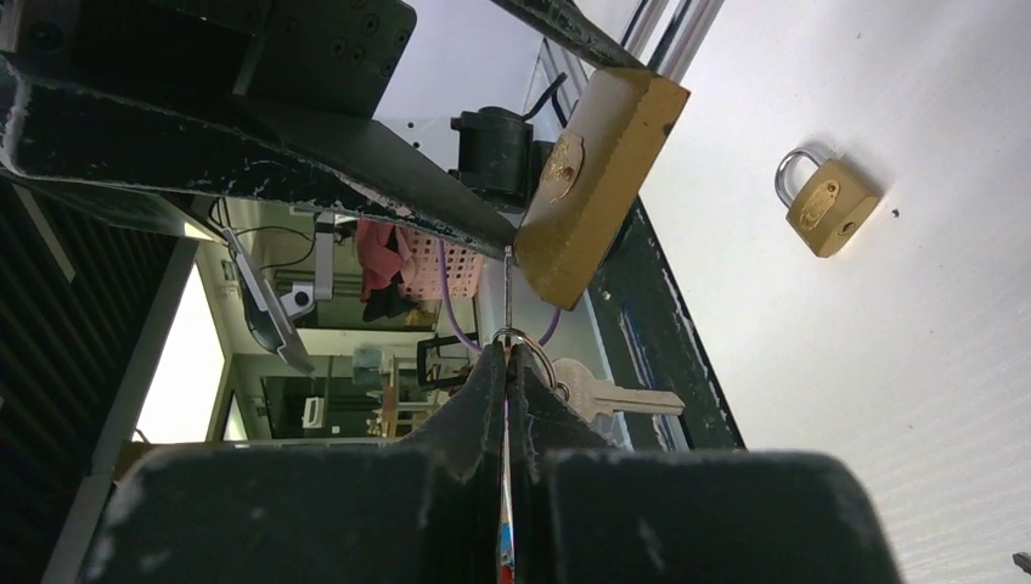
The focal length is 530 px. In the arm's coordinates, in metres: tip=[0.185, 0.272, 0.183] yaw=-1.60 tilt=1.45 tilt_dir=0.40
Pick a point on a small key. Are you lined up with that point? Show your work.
Small key: pixel (596, 396)
Where the gripper would land if it went straight down: (955, 368)
Error right in the picture ≈ 0.011 m, after correcting for the viewing angle (in raw pixels, the point is left of the landing spot)
Error up in the picture ≈ -0.013 m
Picture right, in the arm's axes = (cos(yaw), sin(yaw)) = (cos(-1.60), sin(-1.60)) = (-0.029, -1.000)
Picture up, in the arm's axes = (-sin(yaw), cos(yaw)) = (1.000, -0.029)
Move = error right * picture right + error up * picture up = 0.011 * (-0.029, -1.000) + (-0.013) * (1.000, -0.029) = (-0.013, -0.011) m
New position = tip + move = (0.185, 0.272) + (-0.013, -0.011) = (0.172, 0.261) m
Length of the move = sqrt((-0.013)^2 + (-0.011)^2) = 0.017 m
Lined up (within 0.02 m)? 0.017 < 0.02, so yes
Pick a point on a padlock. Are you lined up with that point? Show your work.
Padlock: pixel (832, 206)
Where the gripper would land if it went straight down: (955, 368)
Error right in the picture ≈ -0.032 m
Error up in the picture ≈ 0.078 m
Picture right, in the arm's axes = (cos(yaw), sin(yaw)) = (cos(-1.60), sin(-1.60)) = (-0.029, -1.000)
Picture up, in the arm's axes = (-sin(yaw), cos(yaw)) = (1.000, -0.029)
Move = error right * picture right + error up * picture up = -0.032 * (-0.029, -1.000) + 0.078 * (1.000, -0.029) = (0.079, 0.030) m
New position = tip + move = (0.185, 0.272) + (0.079, 0.030) = (0.264, 0.302) m
Length of the move = sqrt(0.079^2 + 0.030^2) = 0.085 m
Lined up (within 0.02 m)? 0.085 >= 0.02, so no
